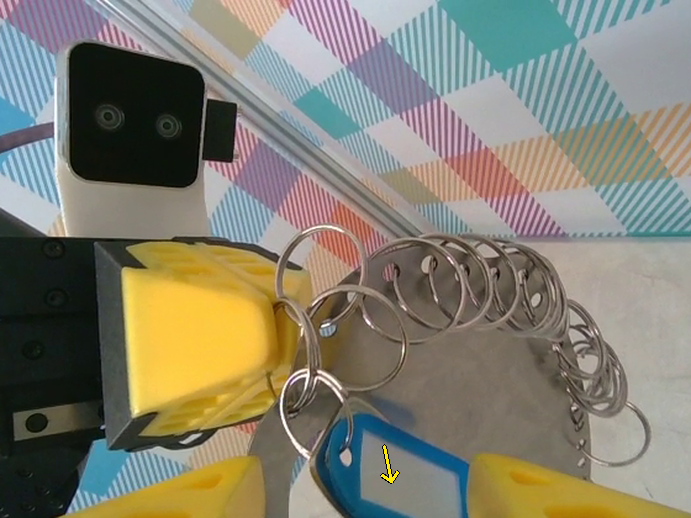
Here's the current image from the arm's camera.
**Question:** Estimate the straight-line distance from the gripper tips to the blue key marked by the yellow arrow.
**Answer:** approximately 0.7 centimeters

